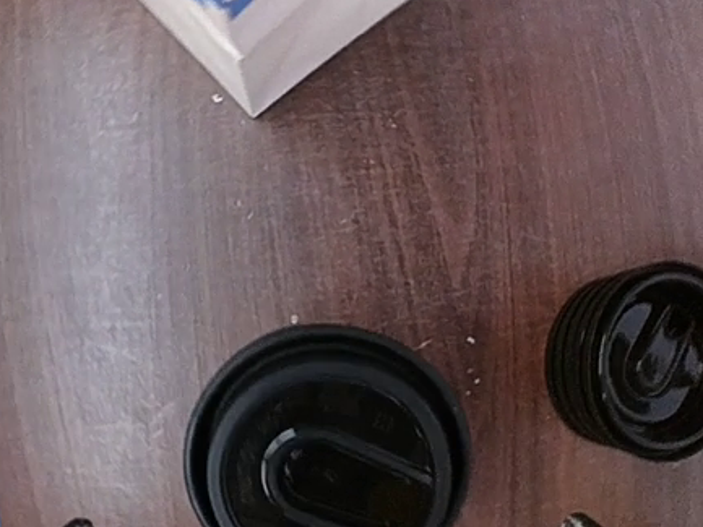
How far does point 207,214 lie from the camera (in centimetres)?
27.0

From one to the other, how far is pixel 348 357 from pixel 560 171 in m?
0.193

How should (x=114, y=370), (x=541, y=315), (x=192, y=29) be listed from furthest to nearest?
(x=541, y=315), (x=114, y=370), (x=192, y=29)

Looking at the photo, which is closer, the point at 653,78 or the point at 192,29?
the point at 192,29

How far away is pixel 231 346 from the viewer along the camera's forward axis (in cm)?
26.7

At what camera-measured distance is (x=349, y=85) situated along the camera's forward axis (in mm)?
280

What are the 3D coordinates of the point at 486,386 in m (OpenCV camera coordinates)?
(0.070, 0.064, 0.277)

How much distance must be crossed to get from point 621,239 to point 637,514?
0.167 m

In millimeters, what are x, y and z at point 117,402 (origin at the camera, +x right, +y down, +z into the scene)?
(-120, 72, 260)

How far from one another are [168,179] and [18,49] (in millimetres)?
131

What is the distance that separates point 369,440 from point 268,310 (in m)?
0.129

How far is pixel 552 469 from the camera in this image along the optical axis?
278 millimetres

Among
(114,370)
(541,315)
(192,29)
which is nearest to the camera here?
(192,29)

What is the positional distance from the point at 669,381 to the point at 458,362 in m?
0.108

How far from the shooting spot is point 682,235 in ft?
0.961

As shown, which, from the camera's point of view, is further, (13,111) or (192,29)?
(13,111)

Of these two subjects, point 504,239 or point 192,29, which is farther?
point 504,239

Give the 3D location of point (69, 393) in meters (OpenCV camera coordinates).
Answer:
(-0.148, 0.069, 0.258)

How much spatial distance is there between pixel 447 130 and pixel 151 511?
0.256 m

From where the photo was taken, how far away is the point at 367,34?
0.928 feet

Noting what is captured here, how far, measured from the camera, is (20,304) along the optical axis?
0.258 metres

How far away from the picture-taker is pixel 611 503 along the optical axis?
280mm

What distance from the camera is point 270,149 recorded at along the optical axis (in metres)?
0.275
